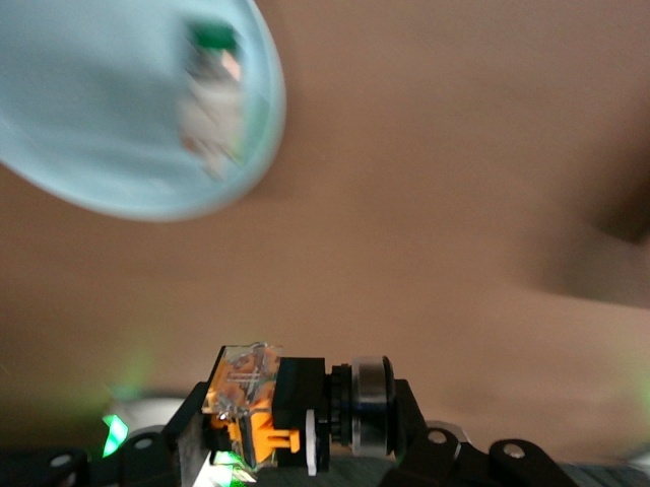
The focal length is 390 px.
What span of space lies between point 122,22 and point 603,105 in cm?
29.3

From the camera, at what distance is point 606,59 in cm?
23.3

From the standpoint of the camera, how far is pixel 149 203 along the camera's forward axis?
27.9 cm

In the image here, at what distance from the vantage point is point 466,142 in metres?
0.270

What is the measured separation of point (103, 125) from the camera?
24.4cm

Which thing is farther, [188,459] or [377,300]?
[377,300]

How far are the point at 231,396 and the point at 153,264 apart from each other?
0.247m

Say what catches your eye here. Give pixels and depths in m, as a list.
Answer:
- blue plate (102,153): 0.258 m
- orange switch (263,436): 0.128 m

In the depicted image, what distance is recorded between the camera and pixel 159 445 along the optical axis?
4.30 inches

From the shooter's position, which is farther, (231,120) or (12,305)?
(12,305)

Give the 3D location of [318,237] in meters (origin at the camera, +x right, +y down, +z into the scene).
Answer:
(-0.008, -0.008, 0.330)

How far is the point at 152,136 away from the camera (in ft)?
0.825

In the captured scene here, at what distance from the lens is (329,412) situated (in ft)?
0.430

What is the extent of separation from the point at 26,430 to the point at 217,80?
27.22 inches

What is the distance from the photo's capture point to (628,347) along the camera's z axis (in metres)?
0.499

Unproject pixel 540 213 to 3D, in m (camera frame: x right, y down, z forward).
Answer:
(0.175, -0.028, 0.322)

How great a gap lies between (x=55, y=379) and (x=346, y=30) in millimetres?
534

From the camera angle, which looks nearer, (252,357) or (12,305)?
(252,357)
